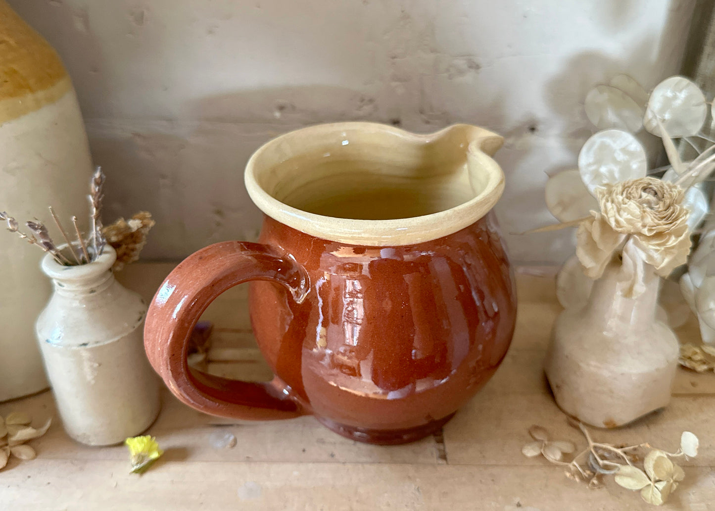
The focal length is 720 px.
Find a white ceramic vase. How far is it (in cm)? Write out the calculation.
Pixel: (96, 353)
Opposite edges: (78, 266), (115, 442)
Span in pixels = sqrt((115 - 78)^2 + (442 - 266)^2) = 180 px
Actual span ≈ 9.4 cm
Distance = focal length * actual span / span in pixels = 720 * 9.4 / 180 = 37.6 cm
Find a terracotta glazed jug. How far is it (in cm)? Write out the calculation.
Pixel: (356, 282)
Opposite edges: (178, 397), (502, 185)
Span in pixels = sqrt((502 - 178)^2 + (397 - 185)^2) = 387 px
Actual span ≈ 18.6 cm
Distance = focal length * actual span / span in pixels = 720 * 18.6 / 387 = 34.6 cm
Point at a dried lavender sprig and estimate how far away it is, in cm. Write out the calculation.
Pixel: (96, 211)
Opposite edges: (96, 167), (96, 259)
Span in pixels = 259 - 167 = 92 px
Actual span ≈ 4.6 cm
Distance = focal length * actual span / span in pixels = 720 * 4.6 / 92 = 36.0 cm
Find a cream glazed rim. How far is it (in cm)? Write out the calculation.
Pixel: (384, 227)
Opposite edges: (249, 192), (502, 184)
Span in pixels = sqrt((502 - 249)^2 + (192 - 184)^2) = 253 px
Actual span ≈ 11.8 cm
Distance = focal length * actual span / span in pixels = 720 * 11.8 / 253 = 33.6 cm
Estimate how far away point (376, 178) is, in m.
0.429
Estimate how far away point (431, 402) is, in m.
0.353
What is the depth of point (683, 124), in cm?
42.0
